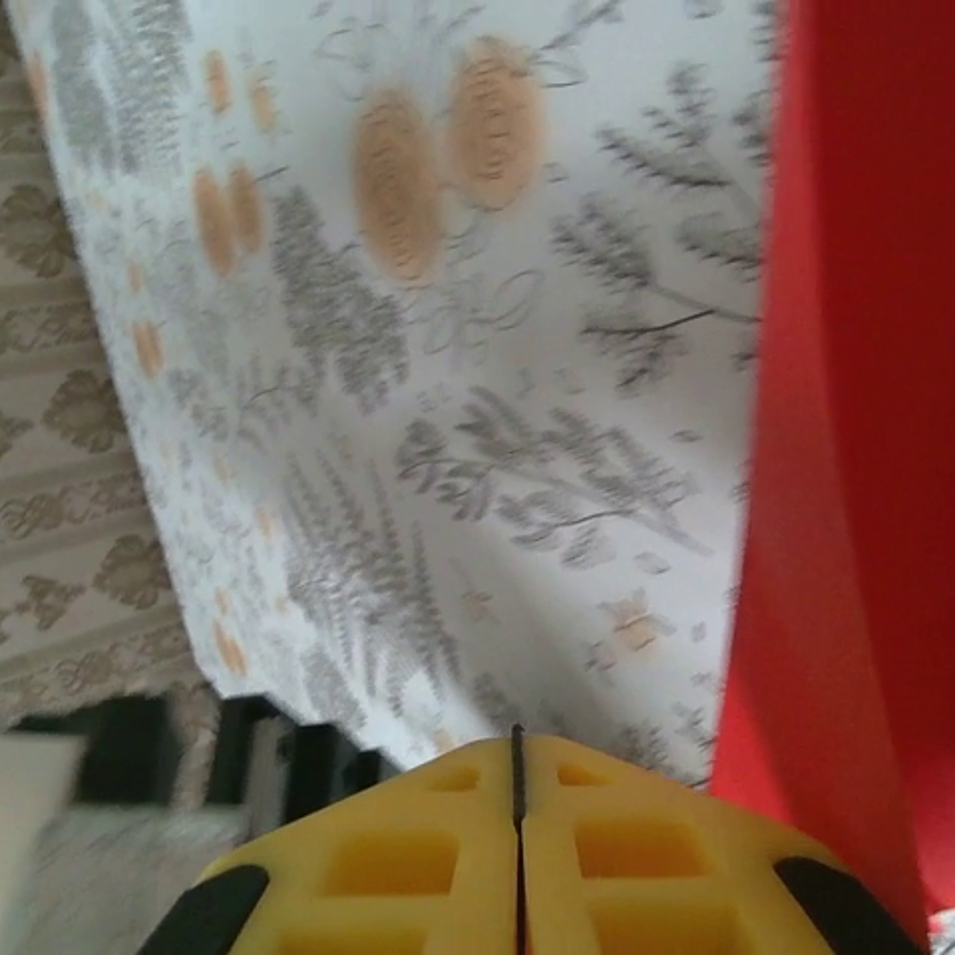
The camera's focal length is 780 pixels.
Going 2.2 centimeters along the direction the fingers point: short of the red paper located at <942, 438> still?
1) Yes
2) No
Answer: 2) No
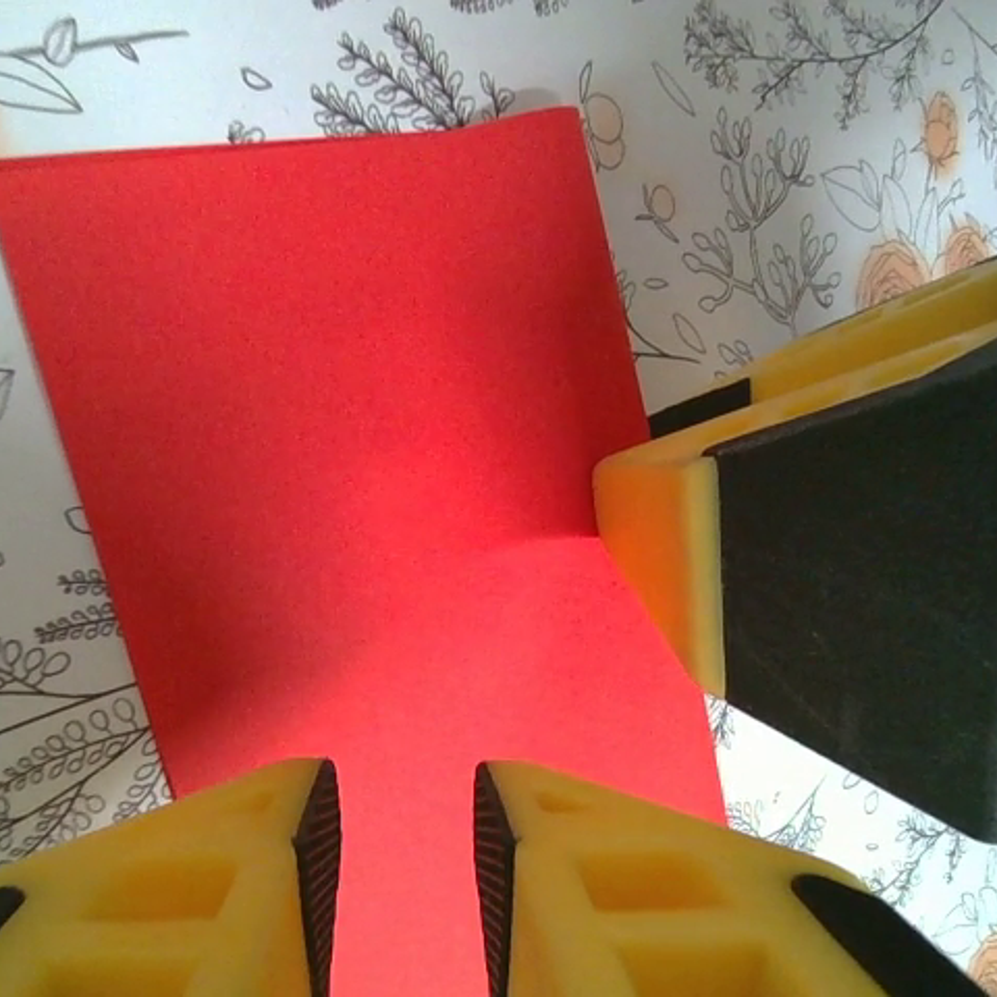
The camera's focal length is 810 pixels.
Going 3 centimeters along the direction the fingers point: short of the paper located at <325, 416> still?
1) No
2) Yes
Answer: 2) Yes
